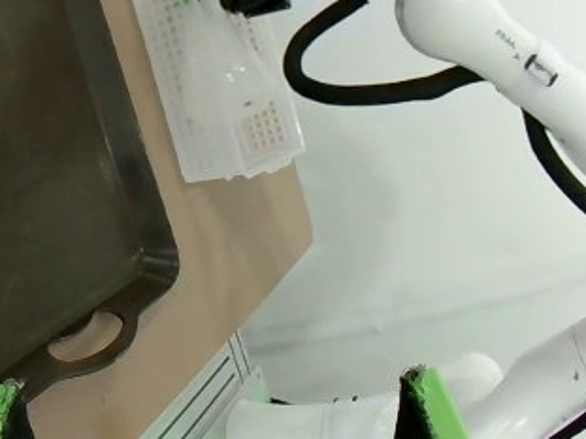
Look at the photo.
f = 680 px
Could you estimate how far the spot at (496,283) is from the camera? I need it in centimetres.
It's roughly 178.8 centimetres from the lens.
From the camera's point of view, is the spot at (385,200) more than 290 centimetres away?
Nope
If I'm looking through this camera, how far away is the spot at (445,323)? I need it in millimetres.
1878 millimetres, roughly.
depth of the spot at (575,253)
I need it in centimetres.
Approximately 169.9 centimetres.
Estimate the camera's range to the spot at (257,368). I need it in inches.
It's 45.3 inches away.
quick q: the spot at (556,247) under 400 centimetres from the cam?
Yep
